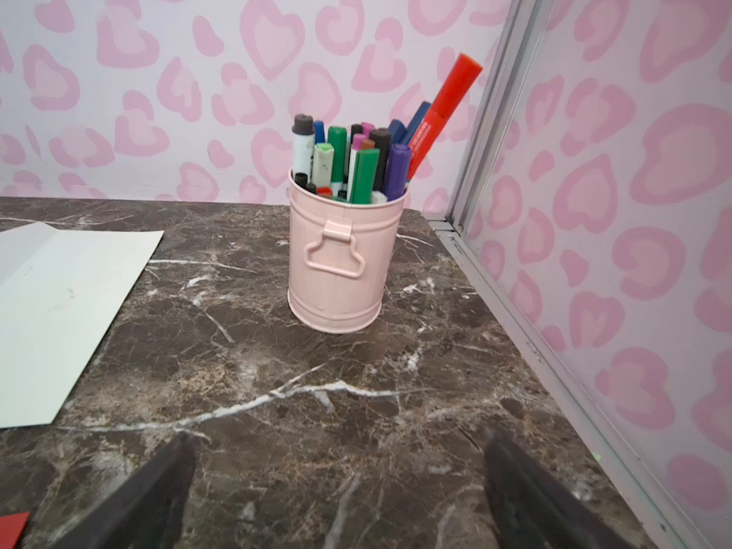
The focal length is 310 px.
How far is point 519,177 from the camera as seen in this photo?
42.3 cm

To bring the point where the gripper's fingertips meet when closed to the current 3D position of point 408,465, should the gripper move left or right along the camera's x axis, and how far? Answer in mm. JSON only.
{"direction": "right", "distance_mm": 34}

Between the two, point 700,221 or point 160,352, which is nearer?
point 160,352

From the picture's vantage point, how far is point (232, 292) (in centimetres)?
29.2

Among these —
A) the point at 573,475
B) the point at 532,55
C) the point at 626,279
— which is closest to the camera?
the point at 573,475

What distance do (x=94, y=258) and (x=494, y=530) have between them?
39.9cm

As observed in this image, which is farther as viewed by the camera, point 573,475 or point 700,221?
point 700,221

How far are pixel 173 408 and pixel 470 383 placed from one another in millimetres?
223

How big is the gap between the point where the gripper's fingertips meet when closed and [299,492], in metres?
0.11

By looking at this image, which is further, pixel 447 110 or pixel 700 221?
pixel 700 221

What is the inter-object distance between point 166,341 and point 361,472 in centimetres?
17.7

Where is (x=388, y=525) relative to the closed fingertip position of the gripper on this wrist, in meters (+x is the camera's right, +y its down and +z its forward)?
(0.020, 0.079, 0.077)

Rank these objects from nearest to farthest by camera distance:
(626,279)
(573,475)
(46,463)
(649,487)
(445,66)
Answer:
1. (46,463)
2. (573,475)
3. (649,487)
4. (626,279)
5. (445,66)

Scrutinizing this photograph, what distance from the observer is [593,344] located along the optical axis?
13.09 inches

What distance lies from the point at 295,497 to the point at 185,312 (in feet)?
0.57

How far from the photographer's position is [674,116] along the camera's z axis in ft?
0.89

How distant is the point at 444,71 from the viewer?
0.43 metres

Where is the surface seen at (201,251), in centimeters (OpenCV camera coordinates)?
(-18.7, -2.4, 33.3)

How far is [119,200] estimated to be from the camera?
38.4cm

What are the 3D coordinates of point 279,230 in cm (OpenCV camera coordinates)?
(-11.5, -5.4, 39.4)

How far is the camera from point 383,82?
424 millimetres

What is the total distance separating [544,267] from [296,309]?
0.983 feet

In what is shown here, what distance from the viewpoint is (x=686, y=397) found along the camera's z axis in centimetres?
26.3

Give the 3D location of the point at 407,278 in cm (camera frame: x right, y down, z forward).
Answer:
(4.5, 0.4, 35.5)

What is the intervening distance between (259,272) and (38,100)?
1.131ft

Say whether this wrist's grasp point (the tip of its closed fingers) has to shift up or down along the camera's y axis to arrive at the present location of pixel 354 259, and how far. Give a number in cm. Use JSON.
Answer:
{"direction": "up", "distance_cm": 6.1}

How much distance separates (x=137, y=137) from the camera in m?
0.38
